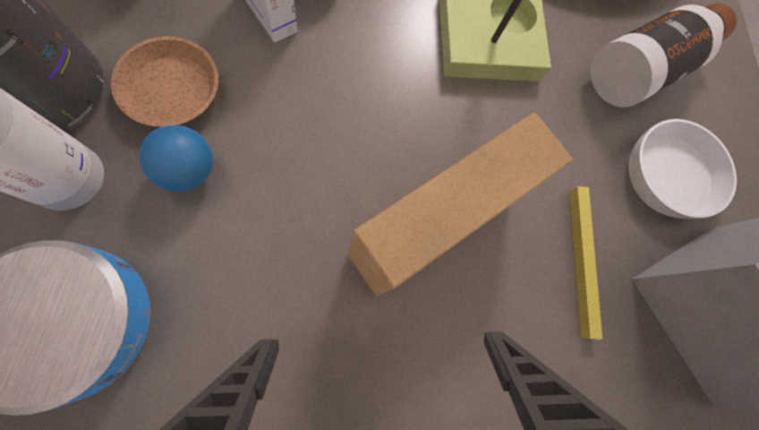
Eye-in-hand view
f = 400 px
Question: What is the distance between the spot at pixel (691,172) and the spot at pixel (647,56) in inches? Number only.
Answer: 3.9

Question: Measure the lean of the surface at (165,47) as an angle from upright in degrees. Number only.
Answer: 33

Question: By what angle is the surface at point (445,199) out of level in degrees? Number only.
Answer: 0

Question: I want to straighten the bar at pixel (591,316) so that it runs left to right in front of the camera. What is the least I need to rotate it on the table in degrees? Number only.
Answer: 87

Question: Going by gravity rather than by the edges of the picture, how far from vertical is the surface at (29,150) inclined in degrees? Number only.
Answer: 0

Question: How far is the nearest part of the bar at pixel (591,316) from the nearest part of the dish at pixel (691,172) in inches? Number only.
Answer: 1.5

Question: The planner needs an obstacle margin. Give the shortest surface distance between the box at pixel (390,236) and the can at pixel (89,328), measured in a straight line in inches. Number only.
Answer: 4.7

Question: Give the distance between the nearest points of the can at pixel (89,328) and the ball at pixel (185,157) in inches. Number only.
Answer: 1.8

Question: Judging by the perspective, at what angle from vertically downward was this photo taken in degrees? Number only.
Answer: 16

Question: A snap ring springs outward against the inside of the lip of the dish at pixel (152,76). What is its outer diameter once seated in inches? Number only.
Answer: 2.4

